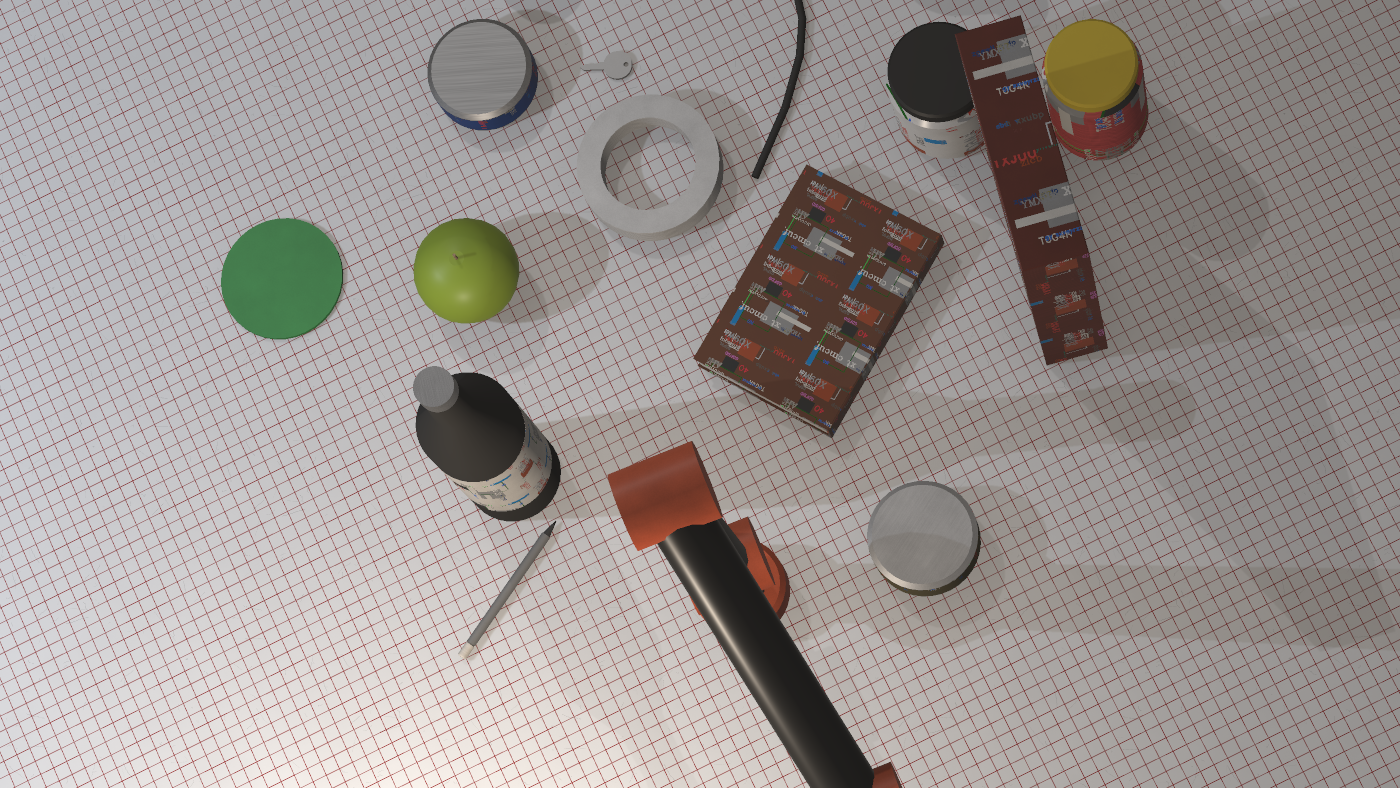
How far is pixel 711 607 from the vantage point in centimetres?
271.1

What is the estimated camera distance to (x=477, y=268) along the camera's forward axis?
3.127 metres

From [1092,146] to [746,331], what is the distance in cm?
30.3

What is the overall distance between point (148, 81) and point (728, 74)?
1.566ft

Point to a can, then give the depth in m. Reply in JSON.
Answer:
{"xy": [482, 74], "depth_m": 3.205}

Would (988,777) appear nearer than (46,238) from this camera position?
Yes

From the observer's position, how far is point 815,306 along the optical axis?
3.131 meters

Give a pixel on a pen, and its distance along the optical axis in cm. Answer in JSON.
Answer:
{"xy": [506, 592], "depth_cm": 313.4}

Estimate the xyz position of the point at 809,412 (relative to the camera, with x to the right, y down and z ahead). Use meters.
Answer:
(0.085, 0.014, 3.113)

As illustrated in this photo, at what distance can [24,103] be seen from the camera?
10.807 feet

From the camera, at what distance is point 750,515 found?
3127mm

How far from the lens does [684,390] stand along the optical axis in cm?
315.8

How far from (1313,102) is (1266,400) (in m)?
0.241

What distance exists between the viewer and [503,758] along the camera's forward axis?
122.51 inches

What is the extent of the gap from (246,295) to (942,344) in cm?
56.0

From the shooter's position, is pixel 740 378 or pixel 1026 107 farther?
pixel 740 378

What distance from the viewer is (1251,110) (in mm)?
3143

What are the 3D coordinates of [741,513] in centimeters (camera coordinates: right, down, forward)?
(3.2, 9.3, 312.9)

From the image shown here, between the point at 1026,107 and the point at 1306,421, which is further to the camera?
the point at 1306,421
